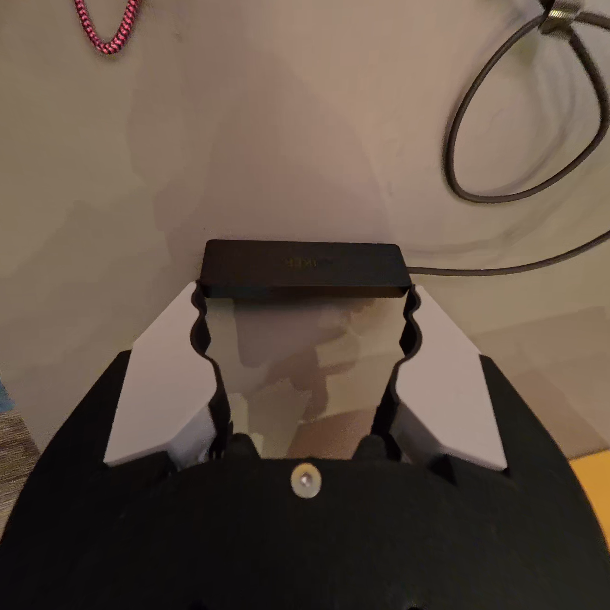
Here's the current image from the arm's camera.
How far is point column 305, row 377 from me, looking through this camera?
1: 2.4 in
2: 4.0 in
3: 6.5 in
3

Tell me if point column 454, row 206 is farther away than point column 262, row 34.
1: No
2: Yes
2

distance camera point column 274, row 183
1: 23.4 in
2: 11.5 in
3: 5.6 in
3

